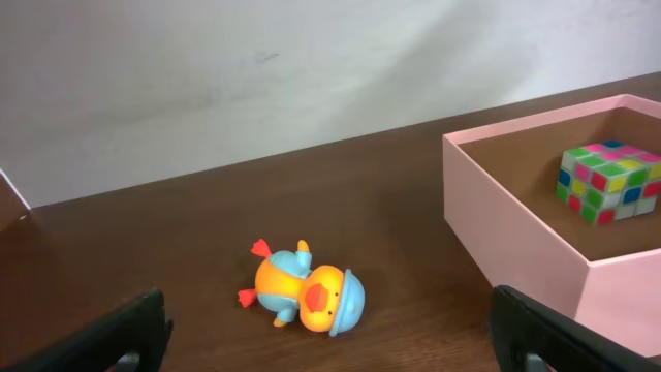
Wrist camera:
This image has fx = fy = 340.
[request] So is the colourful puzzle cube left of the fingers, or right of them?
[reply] Right.
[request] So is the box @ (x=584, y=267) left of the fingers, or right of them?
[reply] Right.
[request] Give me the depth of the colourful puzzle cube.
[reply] Around 296 millimetres.
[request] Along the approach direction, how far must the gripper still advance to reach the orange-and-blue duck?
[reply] Around 133 millimetres.
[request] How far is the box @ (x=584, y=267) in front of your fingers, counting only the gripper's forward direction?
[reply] Around 71 millimetres.
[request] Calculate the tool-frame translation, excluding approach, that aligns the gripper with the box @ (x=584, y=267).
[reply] Right by 136 millimetres, down by 45 millimetres.
